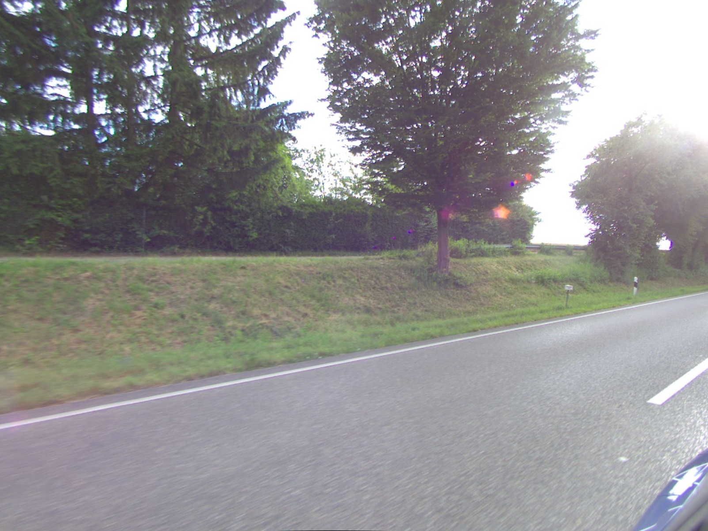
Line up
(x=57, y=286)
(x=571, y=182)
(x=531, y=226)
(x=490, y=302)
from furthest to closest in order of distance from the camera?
(x=531, y=226)
(x=571, y=182)
(x=490, y=302)
(x=57, y=286)

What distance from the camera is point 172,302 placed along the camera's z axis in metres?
9.44

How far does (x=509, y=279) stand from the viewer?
19.9m

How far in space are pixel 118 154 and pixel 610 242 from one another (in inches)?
1145

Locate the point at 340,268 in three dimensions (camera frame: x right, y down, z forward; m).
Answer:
(-0.43, 0.11, 14.09)

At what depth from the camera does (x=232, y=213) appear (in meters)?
17.1

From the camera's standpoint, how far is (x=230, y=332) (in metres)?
9.03

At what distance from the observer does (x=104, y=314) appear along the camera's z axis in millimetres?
8290

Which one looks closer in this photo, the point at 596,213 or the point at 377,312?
the point at 377,312

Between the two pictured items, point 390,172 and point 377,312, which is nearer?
point 377,312

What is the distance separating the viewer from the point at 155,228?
50.4 feet

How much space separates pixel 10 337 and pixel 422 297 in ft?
35.6

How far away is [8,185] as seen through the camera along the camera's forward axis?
1262 centimetres

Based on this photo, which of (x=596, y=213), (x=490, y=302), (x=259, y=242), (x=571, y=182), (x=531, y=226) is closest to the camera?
(x=490, y=302)

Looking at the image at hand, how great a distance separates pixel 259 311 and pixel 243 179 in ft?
27.9

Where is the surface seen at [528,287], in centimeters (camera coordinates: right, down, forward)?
(774, 93, 1996)

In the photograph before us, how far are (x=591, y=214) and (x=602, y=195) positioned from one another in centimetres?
126

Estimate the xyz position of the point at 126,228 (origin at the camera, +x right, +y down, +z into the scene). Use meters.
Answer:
(-7.86, -1.25, 14.83)

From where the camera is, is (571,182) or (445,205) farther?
(571,182)

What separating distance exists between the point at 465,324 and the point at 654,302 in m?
11.0

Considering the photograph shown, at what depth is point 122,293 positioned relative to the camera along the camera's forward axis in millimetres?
9046

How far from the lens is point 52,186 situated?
1307cm

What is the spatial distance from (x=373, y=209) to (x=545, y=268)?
909cm
